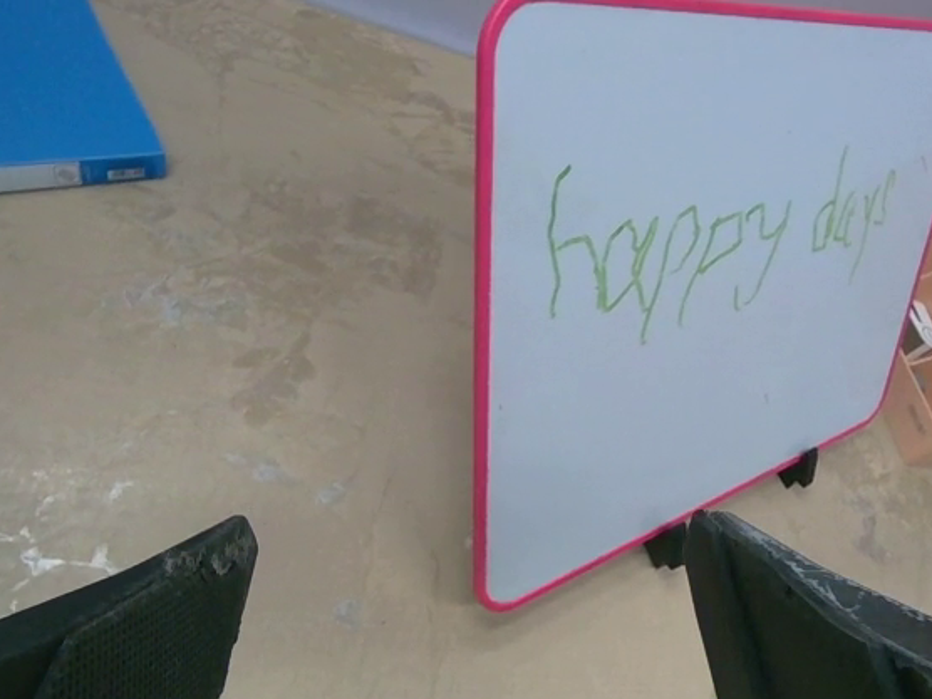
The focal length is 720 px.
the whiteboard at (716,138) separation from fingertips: 28.2cm
